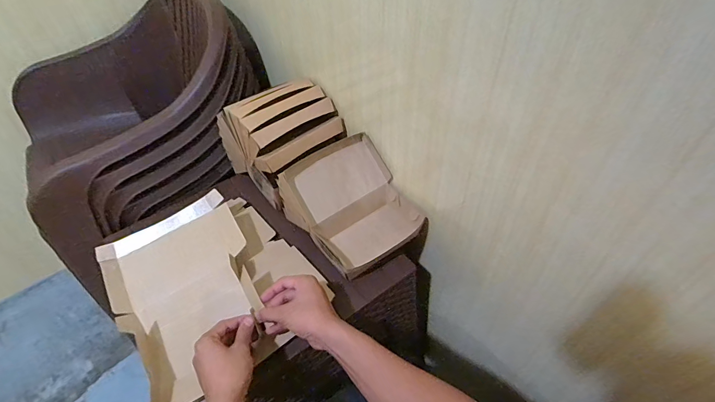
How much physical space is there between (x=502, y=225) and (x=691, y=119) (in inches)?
10.51

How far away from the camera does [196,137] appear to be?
0.831 m

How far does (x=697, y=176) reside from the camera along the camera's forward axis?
1.112 ft

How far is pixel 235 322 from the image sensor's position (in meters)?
0.545

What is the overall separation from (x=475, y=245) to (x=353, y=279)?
0.215 meters

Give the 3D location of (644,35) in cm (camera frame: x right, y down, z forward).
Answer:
(23.7, -13.6, 31.8)

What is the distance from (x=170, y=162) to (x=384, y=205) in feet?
1.565

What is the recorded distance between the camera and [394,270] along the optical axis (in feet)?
2.284

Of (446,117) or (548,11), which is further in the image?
(446,117)

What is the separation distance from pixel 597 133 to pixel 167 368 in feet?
2.104

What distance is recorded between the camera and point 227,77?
0.820 metres

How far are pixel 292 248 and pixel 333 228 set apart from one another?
0.092 meters

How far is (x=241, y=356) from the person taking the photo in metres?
0.492

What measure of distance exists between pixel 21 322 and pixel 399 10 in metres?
1.610

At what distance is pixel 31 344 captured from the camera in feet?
4.102

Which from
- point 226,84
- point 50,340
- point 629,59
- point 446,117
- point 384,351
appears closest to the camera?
point 629,59

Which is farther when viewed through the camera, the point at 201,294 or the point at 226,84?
the point at 226,84

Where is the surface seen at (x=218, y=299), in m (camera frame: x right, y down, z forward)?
(-0.228, 0.163, 0.620)

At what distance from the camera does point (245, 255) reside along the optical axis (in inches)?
27.57

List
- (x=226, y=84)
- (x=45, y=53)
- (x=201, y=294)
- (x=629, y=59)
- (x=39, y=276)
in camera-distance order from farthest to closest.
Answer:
(x=39, y=276) → (x=45, y=53) → (x=226, y=84) → (x=201, y=294) → (x=629, y=59)

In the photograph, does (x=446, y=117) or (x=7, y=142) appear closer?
(x=446, y=117)

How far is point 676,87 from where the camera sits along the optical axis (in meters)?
0.324

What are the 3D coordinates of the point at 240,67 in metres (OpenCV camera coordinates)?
(-0.265, -0.300, 0.856)
